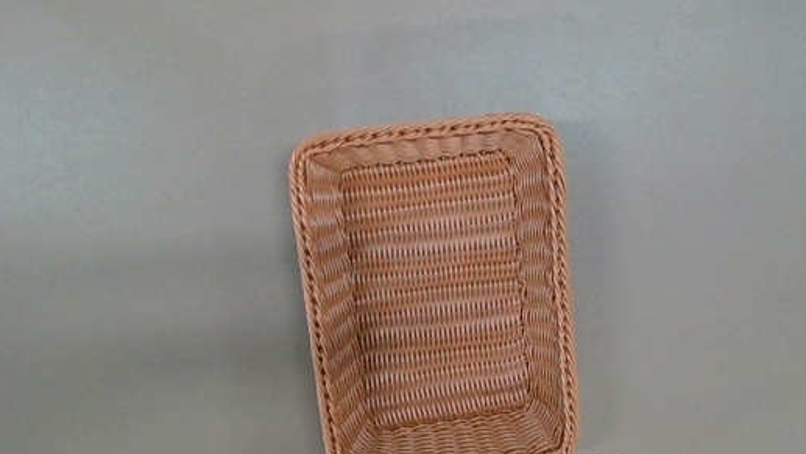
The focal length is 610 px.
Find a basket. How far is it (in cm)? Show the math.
Position in the image: (431, 222)
Opposite edges: (307, 314), (568, 287)
Apparent size = √((568 − 307)² + (314 − 287)²) = 262 px
Actual size ≈ 24.2 cm
Depth = focal length × actual size ÷ apparent size = 610 × 24.2 ÷ 262 = 56.3 cm
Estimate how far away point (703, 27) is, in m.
0.58
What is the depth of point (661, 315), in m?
0.63
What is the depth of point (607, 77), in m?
0.59
